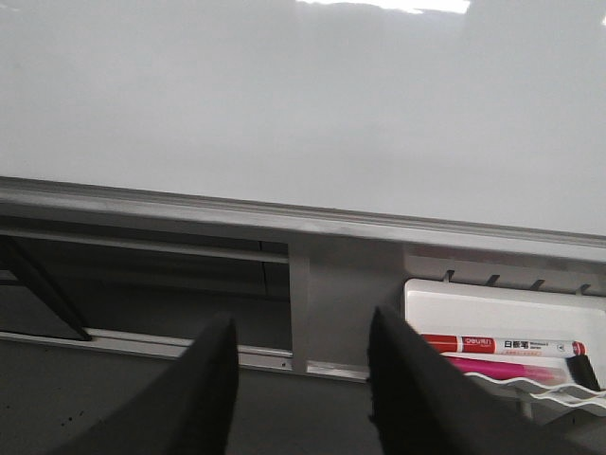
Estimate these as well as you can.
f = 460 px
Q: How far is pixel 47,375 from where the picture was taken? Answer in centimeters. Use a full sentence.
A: The camera is separated from pixel 47,375 by 105.6 cm.
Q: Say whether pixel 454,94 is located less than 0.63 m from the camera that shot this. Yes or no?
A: yes
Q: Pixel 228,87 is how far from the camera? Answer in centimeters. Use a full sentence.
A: The camera is separated from pixel 228,87 by 28.5 cm.
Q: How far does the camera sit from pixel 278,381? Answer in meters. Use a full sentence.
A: The camera sees pixel 278,381 at a depth of 1.048 m.
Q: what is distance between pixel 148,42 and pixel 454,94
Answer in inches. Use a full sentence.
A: The 3D distance between pixel 148,42 and pixel 454,94 comes to 7.2 in.
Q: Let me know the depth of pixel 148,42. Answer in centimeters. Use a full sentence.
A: From where the picture was taken, pixel 148,42 is about 27.9 cm away.
